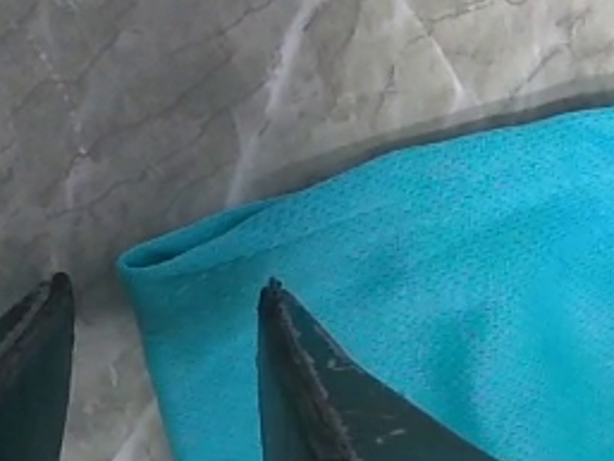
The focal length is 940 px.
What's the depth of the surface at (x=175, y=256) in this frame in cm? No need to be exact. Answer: approximately 15 centimetres
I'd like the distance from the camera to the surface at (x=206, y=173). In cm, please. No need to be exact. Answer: approximately 15 centimetres
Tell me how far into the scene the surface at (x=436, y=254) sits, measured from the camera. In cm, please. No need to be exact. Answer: approximately 17 centimetres
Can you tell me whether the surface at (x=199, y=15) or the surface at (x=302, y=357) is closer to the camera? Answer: the surface at (x=302, y=357)
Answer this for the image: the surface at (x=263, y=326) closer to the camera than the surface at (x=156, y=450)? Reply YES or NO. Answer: YES
